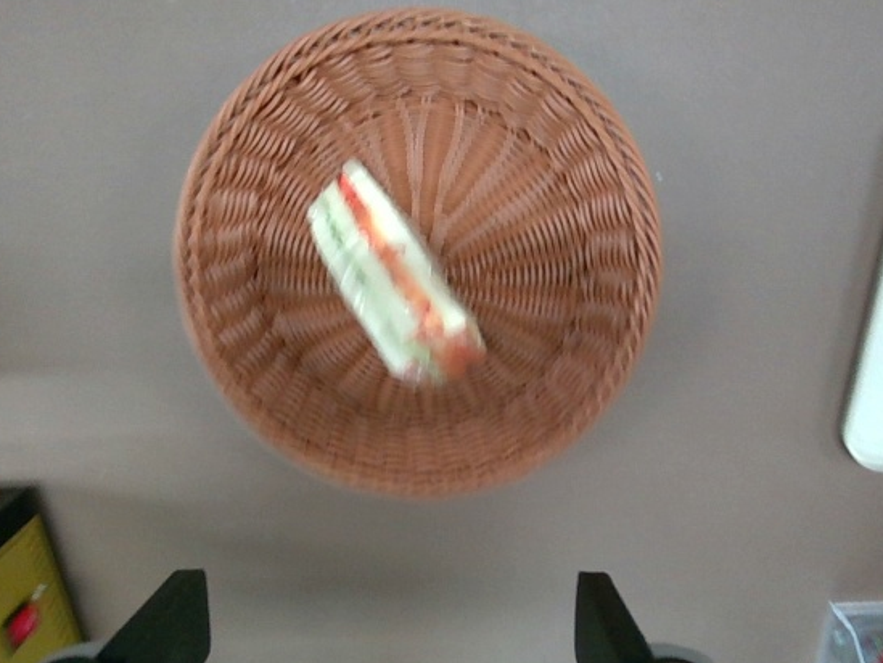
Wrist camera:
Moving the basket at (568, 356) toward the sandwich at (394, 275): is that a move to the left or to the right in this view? left
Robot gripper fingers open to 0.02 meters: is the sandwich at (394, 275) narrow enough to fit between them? no
